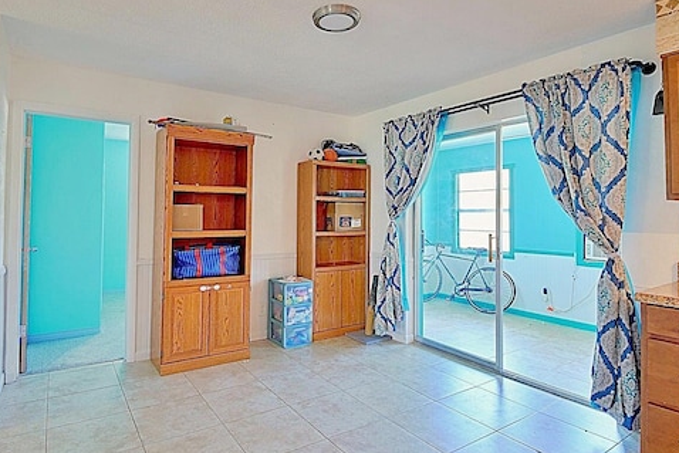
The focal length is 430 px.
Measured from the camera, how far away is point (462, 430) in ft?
9.10

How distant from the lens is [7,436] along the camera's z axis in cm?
245

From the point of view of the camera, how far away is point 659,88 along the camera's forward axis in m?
2.68

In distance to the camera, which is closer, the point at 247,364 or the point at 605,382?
the point at 605,382

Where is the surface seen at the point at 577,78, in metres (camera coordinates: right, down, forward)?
(1.59, -1.00, 2.95)

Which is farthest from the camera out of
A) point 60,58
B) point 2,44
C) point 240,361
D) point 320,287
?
point 320,287

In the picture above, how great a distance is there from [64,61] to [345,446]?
349cm

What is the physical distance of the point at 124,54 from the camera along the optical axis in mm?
3072

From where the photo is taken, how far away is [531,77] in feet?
11.1

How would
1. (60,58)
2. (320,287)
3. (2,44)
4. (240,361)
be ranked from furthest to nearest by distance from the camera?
(320,287) > (240,361) > (60,58) > (2,44)

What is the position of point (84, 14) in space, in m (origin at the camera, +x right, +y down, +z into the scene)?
(-1.57, -1.30, 2.44)

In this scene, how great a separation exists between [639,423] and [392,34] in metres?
2.69

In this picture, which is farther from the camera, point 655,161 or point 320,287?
point 320,287

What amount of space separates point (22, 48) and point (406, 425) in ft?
12.4

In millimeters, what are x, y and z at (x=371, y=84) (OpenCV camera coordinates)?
(285, -1310, 3884)

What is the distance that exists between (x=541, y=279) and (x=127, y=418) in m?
4.29

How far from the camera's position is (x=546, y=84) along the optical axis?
3.15m

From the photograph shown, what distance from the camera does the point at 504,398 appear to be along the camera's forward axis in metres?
3.29

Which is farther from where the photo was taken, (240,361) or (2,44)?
(240,361)

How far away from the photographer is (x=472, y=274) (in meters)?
4.48

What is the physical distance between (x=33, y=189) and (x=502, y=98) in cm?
453

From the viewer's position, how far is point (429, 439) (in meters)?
2.65

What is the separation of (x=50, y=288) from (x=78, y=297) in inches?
11.4
